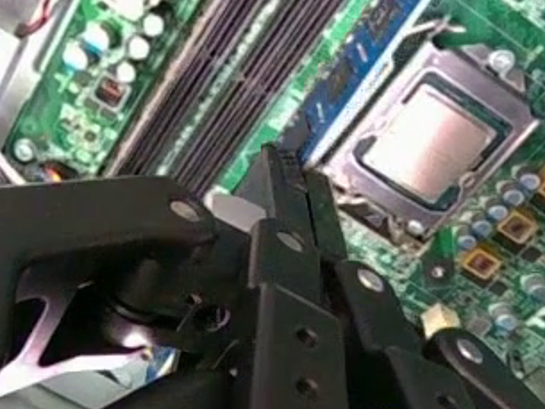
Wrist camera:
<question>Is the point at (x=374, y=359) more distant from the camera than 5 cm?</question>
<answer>yes</answer>
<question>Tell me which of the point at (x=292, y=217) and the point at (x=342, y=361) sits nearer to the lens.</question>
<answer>In this photo, of the point at (x=292, y=217) and the point at (x=342, y=361), the one closer to the camera is the point at (x=342, y=361).</answer>
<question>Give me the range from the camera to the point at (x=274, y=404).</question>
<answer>The camera is separated from the point at (x=274, y=404) by 7.9 cm.</answer>
